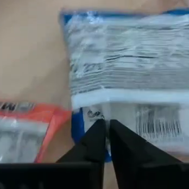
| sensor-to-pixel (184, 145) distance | 4.9 inches |
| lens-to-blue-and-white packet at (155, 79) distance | 5.1 inches |
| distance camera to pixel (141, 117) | 4.9 inches |
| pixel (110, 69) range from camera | 5.0 inches |
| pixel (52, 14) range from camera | 5.9 inches |
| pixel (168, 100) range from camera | 5.0 inches |
